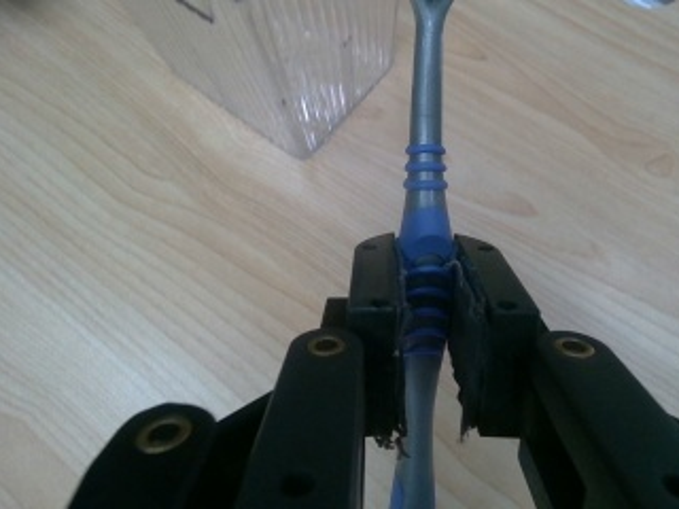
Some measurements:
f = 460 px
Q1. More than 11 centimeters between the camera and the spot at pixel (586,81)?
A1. Yes.

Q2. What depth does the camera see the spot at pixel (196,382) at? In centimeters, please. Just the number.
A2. 20.7

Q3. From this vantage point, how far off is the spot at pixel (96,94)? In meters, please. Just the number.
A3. 0.259

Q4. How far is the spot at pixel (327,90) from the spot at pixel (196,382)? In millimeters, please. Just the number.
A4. 140

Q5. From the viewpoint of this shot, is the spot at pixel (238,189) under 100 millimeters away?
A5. No.

